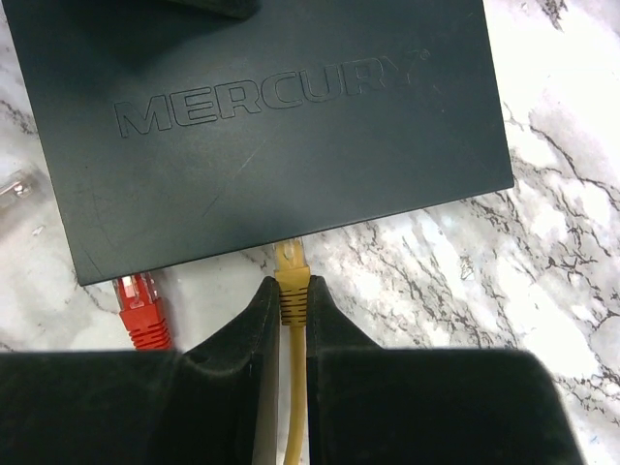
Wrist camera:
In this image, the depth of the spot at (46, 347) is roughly 0.146 m.
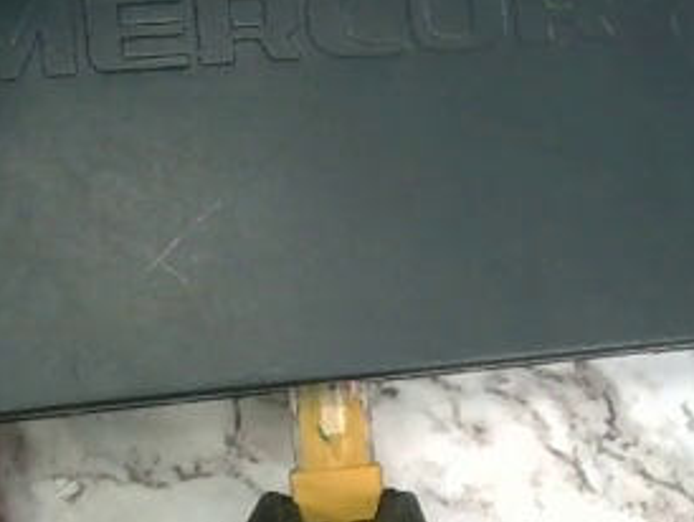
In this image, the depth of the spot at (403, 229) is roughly 0.135 m.
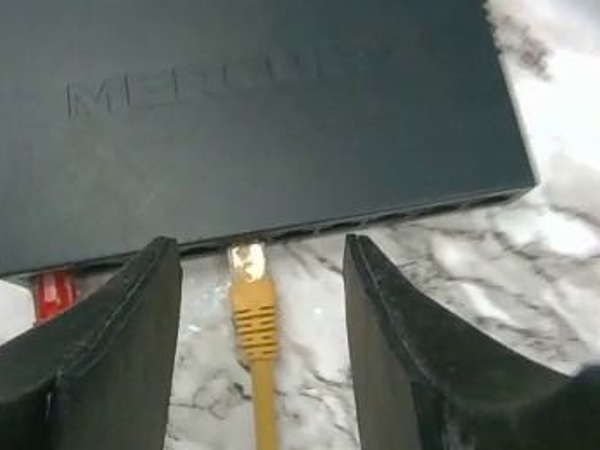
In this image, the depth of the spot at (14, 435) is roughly 0.062 m.
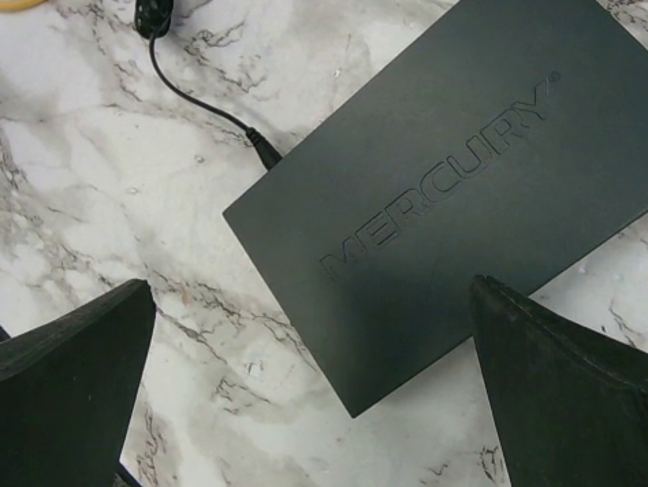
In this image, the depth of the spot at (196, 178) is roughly 0.265 m.
